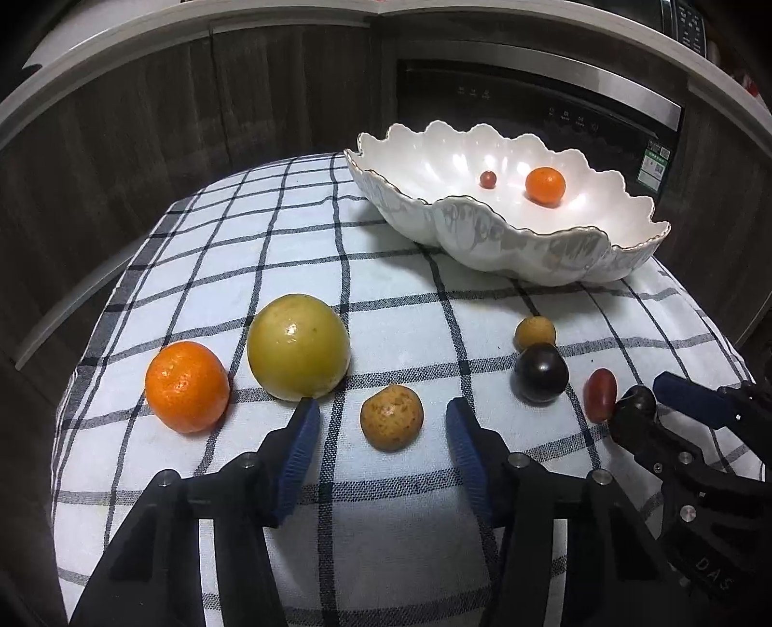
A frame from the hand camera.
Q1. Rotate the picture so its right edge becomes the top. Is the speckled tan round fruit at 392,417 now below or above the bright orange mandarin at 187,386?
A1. above

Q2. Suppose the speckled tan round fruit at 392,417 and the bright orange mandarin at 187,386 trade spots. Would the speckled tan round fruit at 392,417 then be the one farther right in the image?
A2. no

